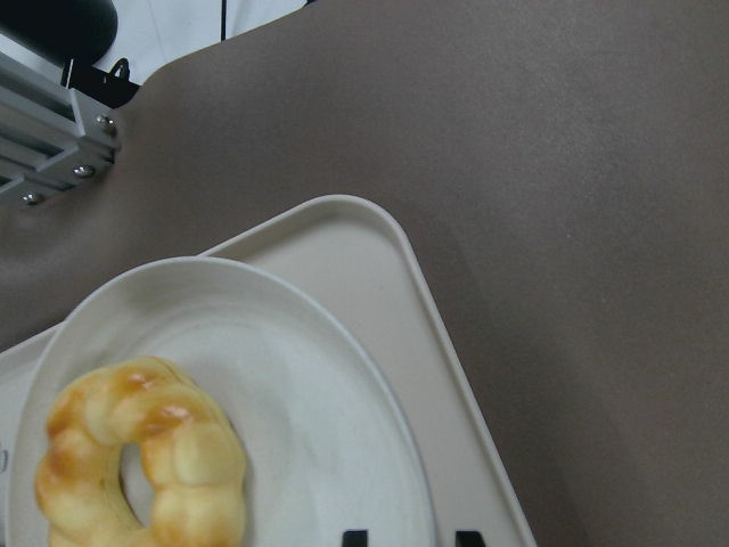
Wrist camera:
Q1. Do you see a donut anywhere?
A1. Yes

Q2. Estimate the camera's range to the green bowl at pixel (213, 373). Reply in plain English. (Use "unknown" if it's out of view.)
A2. unknown

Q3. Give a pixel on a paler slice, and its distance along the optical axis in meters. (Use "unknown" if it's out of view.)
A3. unknown

Q4. What's the straight distance from the surface at (269, 384) over to the surface at (131, 408)? Reply in plain English.
A4. ~0.048 m

